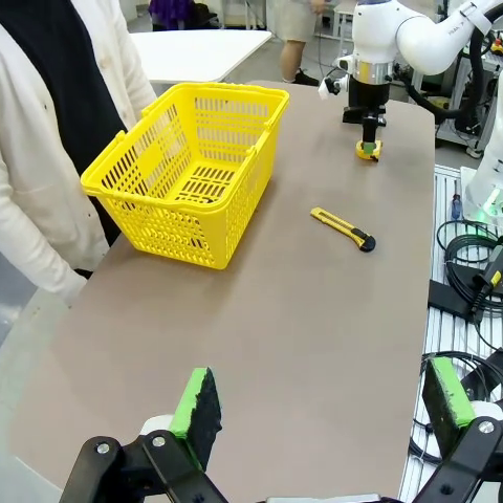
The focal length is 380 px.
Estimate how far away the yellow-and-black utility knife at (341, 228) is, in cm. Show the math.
Physical size ≈ 14.6 cm
Opposite edges: (311, 210), (374, 248)
Size in pixels = √((374 - 311)² + (248 - 210)²) = 74 px
Distance = focal length × physical size / size in pixels = 380 × 14.6 / 74 = 75.0 cm
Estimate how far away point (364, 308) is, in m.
0.61
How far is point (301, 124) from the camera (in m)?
0.96
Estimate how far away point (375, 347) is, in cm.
57.1
